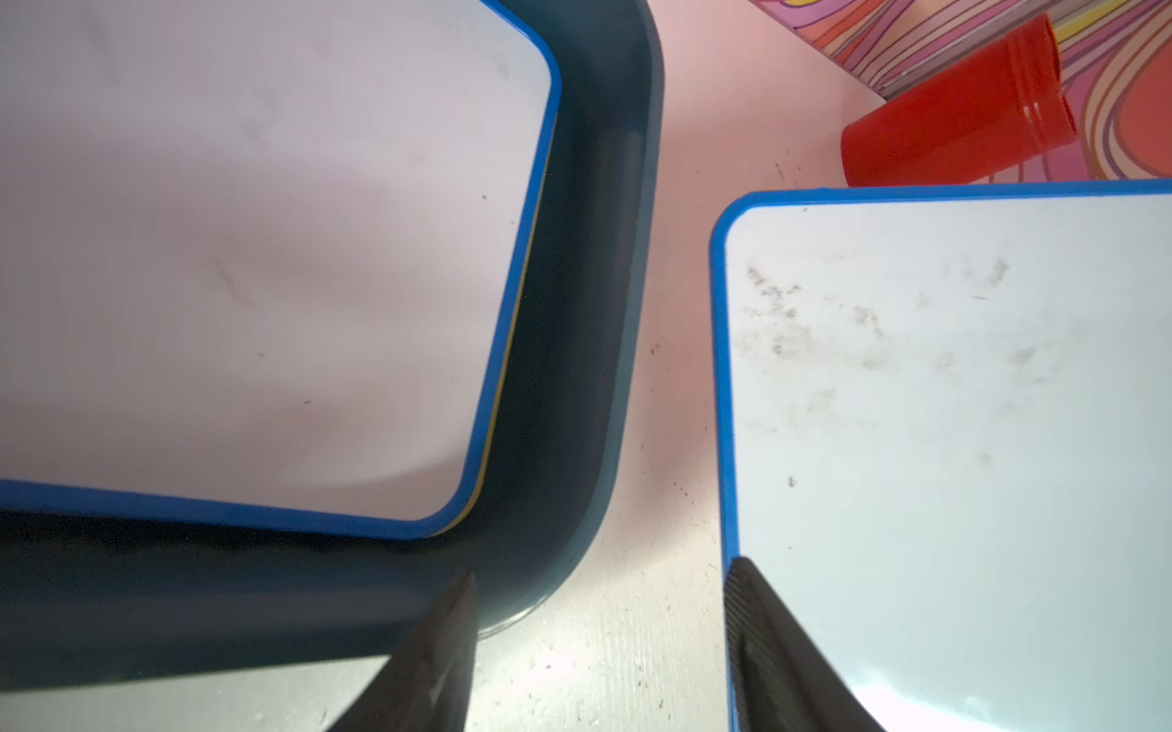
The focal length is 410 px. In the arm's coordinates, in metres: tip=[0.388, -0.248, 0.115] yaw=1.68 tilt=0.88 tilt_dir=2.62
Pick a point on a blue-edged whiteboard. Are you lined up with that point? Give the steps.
Blue-edged whiteboard: pixel (946, 329)
Spot straight below the gripper: (523, 562)
Error right in the image: about 0.143 m
Error up in the image: about 0.072 m
Image right, in the arm's axes = (cos(yaw), sin(yaw)) = (cos(1.68), sin(1.68)) = (-0.109, 0.994)
Image up, in the arm's axes = (-sin(yaw), cos(yaw)) = (-0.994, -0.109)
Move = error right * image right + error up * image up = 0.143 * (-0.109, 0.994) + 0.072 * (-0.994, -0.109) = (-0.087, 0.134) m
Goal = tip + move = (0.388, -0.248) + (-0.087, 0.134) = (0.301, -0.114) m
Length of the move = sqrt((-0.087)^2 + 0.134^2) = 0.160 m
Lined up (within 0.02 m)? 0.160 >= 0.02, so no
